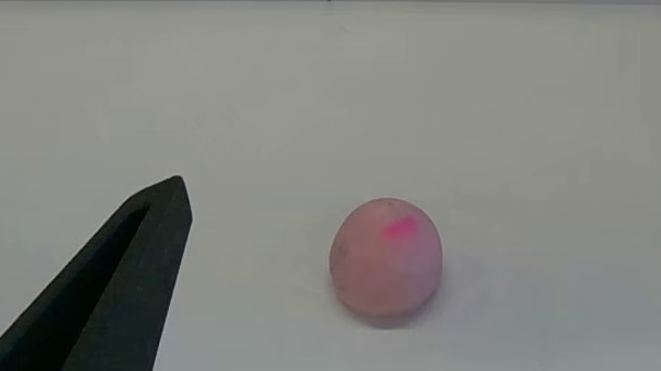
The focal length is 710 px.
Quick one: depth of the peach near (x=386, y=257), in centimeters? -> 32.5 cm
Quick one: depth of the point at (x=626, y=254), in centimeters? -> 38.4 cm
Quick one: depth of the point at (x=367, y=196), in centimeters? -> 44.4 cm
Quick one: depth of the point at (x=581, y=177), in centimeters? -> 44.5 cm
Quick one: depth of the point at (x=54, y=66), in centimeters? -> 62.1 cm
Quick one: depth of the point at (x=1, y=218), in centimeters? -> 45.0 cm
